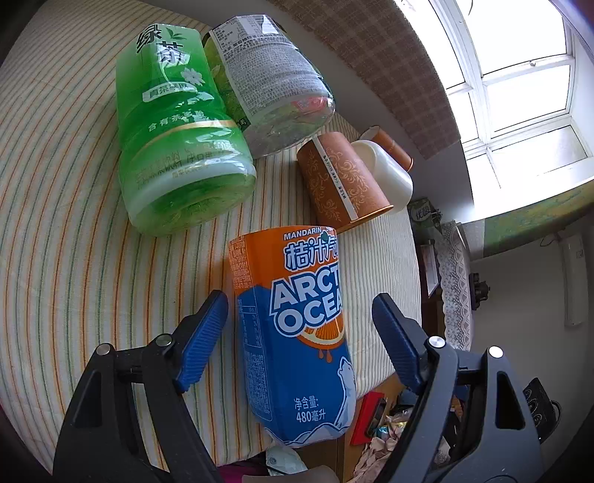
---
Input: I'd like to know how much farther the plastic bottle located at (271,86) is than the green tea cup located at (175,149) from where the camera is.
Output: 0.038 m
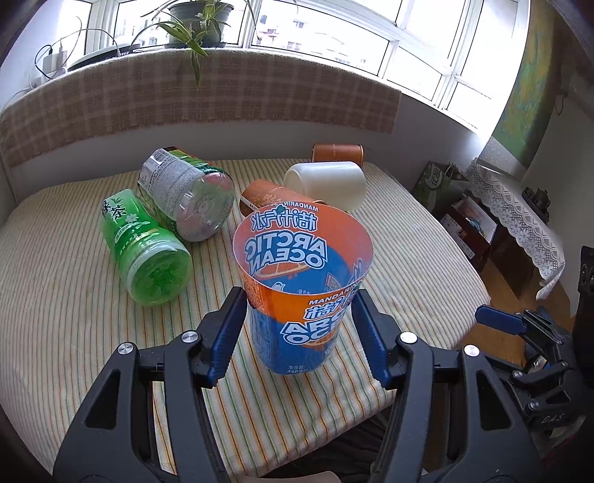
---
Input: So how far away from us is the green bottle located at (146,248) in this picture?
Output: 0.149 m
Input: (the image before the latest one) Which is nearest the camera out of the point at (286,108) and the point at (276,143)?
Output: the point at (286,108)
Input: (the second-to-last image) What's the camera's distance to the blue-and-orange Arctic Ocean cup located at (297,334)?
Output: 0.100 m
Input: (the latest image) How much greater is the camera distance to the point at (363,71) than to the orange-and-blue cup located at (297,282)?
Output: 1.006 m
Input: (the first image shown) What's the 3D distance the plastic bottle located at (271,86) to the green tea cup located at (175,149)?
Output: 0.072 m
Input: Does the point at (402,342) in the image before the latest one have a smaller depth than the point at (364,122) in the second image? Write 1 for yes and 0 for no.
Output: 1
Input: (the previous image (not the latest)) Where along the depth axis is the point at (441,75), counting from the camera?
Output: 0.944 m
